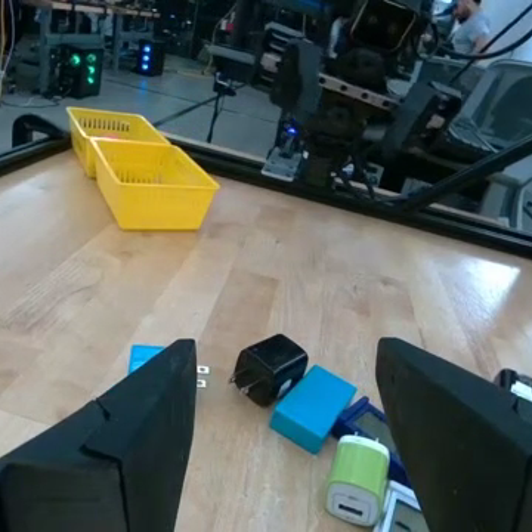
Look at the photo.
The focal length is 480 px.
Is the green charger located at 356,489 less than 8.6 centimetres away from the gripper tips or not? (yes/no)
no
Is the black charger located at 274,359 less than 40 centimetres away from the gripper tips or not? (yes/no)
yes
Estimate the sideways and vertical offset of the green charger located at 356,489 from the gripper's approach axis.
right: 4.9 centimetres; down: 13.3 centimetres
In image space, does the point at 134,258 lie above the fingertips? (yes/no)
yes
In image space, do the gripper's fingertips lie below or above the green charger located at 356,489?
above
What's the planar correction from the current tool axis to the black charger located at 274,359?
right: 1.1 centimetres; down: 10.7 centimetres
